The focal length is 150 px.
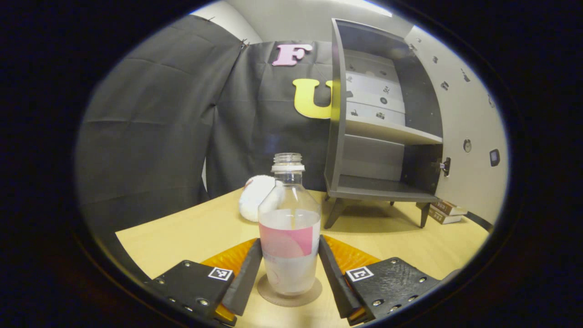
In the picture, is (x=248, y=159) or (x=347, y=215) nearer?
(x=347, y=215)

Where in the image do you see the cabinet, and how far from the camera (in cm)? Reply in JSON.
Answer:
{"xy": [382, 132], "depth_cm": 38.8}

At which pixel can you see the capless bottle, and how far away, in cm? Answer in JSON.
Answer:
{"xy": [288, 228], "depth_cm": 10.8}

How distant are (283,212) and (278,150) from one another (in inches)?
29.75

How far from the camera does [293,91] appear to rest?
809mm

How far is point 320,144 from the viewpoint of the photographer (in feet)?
2.63

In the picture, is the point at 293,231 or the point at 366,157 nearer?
the point at 293,231

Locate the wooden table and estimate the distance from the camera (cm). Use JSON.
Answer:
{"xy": [182, 237], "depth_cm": 24.9}

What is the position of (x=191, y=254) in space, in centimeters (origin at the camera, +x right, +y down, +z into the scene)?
(-21.4, 21.9, 20.1)

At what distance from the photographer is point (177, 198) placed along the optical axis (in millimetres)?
638

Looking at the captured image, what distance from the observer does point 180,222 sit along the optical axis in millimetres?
310

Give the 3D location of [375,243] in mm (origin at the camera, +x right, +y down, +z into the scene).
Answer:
(235, 245, 301)

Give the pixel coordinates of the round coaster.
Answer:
(289, 295)

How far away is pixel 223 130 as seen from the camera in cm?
86.3

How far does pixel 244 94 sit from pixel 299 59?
1.704 ft

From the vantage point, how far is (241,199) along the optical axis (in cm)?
41.9

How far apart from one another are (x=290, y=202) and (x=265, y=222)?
30 mm

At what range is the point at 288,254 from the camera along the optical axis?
4.20 inches

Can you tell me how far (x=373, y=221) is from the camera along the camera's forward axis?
1.410ft

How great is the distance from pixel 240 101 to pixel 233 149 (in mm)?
368
